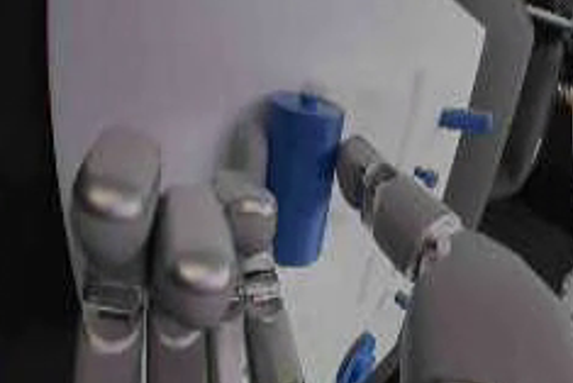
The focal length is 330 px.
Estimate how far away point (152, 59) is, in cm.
9.9
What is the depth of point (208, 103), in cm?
12.2
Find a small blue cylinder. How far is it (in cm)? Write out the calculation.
Pixel: (306, 176)
Opposite edges: (266, 180), (332, 180)
Apparent size = 332 - 266 = 66 px
Real size ≈ 3.0 cm
Depth = focal length × real size / apparent size = 330 × 3.0 / 66 = 15.0 cm
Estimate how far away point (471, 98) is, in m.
0.35
